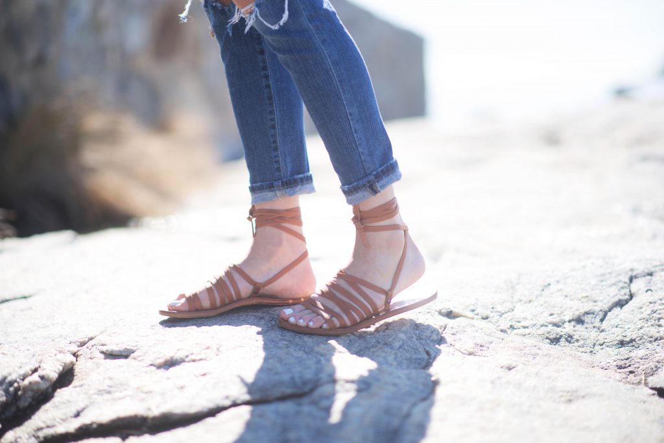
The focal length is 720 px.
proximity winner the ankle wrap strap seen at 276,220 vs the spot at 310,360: the spot at 310,360
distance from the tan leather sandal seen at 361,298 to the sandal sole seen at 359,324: 39 mm
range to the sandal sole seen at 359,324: 1092 mm
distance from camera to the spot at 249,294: 1192 mm
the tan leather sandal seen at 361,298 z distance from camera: 1099 mm
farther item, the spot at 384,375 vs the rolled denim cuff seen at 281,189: the rolled denim cuff seen at 281,189
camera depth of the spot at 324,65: 1033 mm
